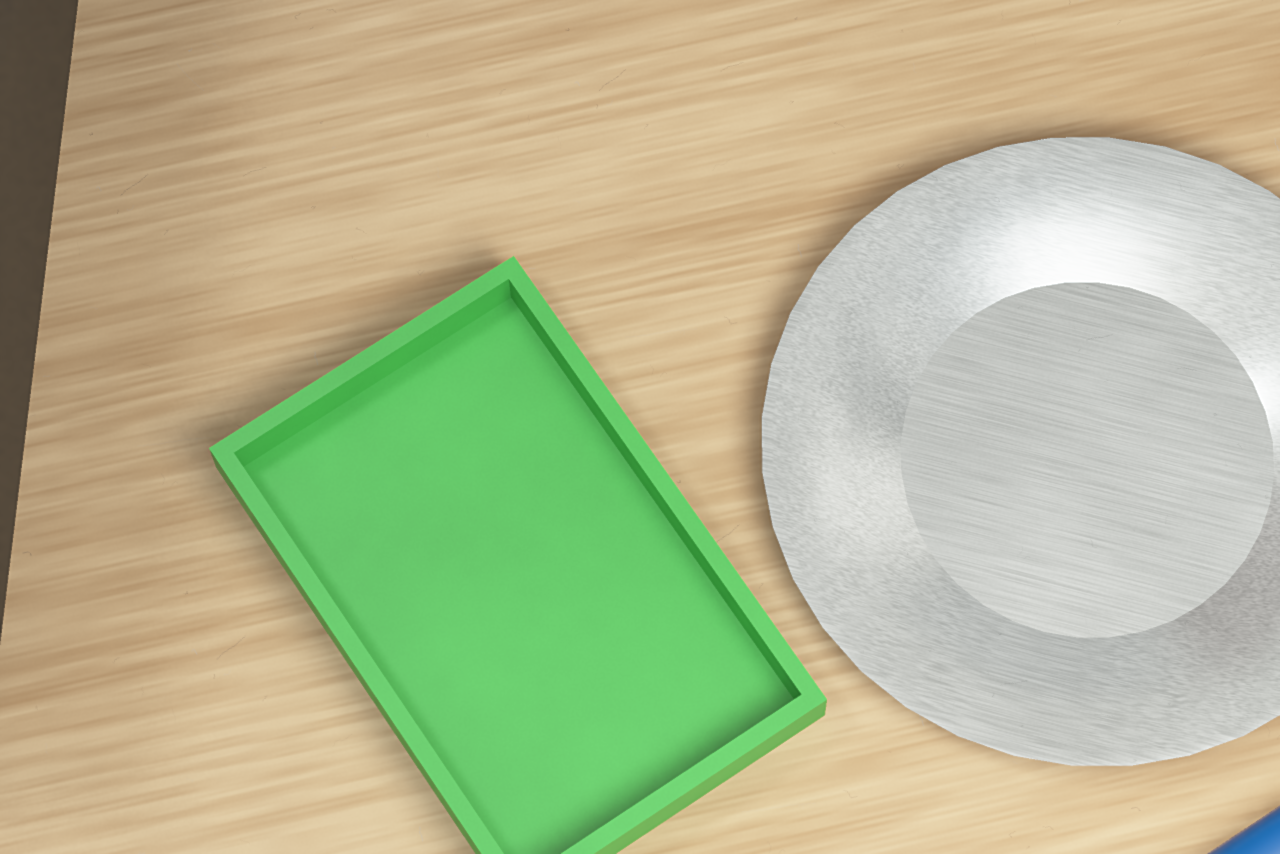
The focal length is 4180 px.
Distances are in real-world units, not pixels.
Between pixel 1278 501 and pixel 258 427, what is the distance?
1.069 ft

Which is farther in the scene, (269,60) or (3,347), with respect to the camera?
(269,60)

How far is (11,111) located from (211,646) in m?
0.181

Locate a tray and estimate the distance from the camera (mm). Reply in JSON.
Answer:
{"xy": [518, 578], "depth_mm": 1328}

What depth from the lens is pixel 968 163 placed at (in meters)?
1.354

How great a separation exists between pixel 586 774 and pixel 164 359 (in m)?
0.195

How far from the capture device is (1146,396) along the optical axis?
1344mm

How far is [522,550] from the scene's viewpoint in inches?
52.41

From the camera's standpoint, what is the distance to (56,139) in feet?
4.493

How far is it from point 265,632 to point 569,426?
4.63 inches

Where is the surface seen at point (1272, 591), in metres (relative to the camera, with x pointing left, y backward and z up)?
(-0.200, -1.318, -0.052)

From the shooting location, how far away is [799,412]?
4.368 ft

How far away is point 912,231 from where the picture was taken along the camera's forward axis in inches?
53.16

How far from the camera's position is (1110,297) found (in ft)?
4.443

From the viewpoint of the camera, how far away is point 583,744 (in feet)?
4.304

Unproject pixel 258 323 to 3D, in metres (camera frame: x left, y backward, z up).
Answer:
(0.124, -1.359, 0.034)
